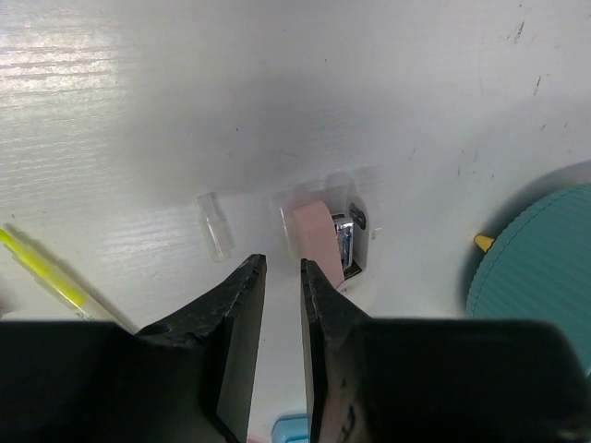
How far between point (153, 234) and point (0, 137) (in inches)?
2.64

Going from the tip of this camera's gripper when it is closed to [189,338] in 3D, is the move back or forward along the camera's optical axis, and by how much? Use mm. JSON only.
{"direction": "back", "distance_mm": 83}

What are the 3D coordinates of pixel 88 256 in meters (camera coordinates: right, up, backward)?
(-0.093, -0.014, -0.162)

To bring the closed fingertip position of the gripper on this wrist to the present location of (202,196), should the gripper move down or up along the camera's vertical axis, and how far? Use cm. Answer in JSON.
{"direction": "up", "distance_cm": 3.0}

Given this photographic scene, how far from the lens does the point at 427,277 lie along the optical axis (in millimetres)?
247

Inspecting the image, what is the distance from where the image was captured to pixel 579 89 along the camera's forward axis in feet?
0.718

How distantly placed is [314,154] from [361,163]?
0.028 metres

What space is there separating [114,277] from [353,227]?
0.117 m

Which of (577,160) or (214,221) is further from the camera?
(577,160)

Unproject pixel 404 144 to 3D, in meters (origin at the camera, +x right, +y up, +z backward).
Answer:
(0.058, 0.043, -0.193)

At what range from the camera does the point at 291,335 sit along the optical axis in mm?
227

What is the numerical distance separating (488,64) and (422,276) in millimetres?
133

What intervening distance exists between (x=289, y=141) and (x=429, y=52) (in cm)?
8.2

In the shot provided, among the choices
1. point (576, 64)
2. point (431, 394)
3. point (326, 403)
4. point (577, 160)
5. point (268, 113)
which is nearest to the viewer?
point (431, 394)

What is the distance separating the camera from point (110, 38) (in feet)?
0.426

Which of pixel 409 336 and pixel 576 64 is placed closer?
pixel 409 336

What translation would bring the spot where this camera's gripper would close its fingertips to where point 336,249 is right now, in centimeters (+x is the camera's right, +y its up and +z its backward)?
(2.6, 0.4, -2.9)

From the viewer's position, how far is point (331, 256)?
180 millimetres

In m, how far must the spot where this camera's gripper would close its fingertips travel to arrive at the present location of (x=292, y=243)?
0.048

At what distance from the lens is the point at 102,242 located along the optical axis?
6.36 inches

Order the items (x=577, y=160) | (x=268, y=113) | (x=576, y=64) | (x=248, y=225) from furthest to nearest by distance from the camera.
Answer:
(x=577, y=160), (x=576, y=64), (x=248, y=225), (x=268, y=113)

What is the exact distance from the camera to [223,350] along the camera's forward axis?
79mm

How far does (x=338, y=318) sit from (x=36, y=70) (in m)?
0.134

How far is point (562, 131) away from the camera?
230 mm

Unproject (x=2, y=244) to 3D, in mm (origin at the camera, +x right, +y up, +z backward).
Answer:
(-120, -8, -147)

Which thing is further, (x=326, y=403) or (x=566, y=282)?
(x=566, y=282)

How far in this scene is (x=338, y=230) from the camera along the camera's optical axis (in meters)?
0.179
